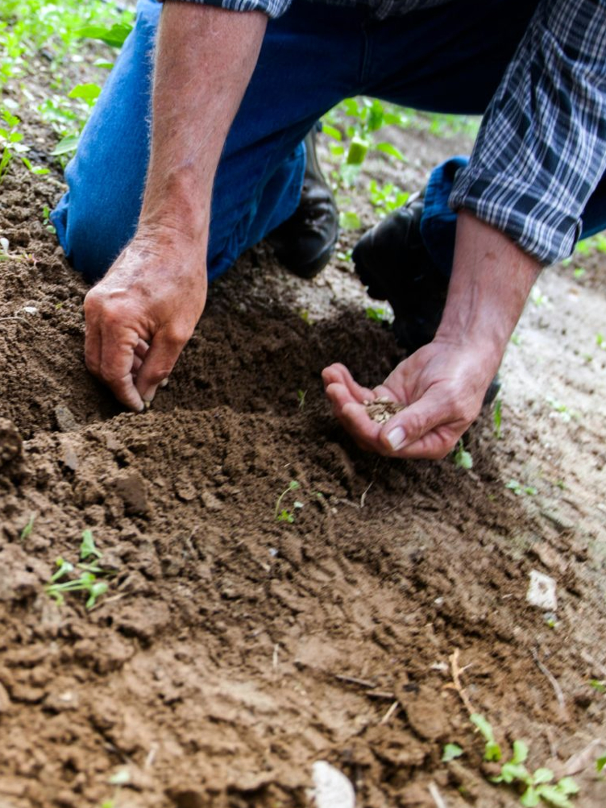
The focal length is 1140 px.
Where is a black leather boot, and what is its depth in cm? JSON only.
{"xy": [406, 279], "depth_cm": 127.0}
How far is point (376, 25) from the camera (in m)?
1.117
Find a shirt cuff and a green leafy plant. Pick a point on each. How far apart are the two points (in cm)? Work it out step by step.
Shirt cuff: pixel (516, 212), depth ~ 102.0 cm
Green leafy plant: pixel (359, 133), depth ~ 159.8 cm
Gap across the image ~ 23.6 cm
Depth gap = 159.8 - 102.0 = 57.8 cm
Total distance = sqrt(gap across the image**2 + depth gap**2) = sqrt(23.6**2 + 57.8**2) = 62.4 cm
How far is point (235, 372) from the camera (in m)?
1.103
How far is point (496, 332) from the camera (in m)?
1.036
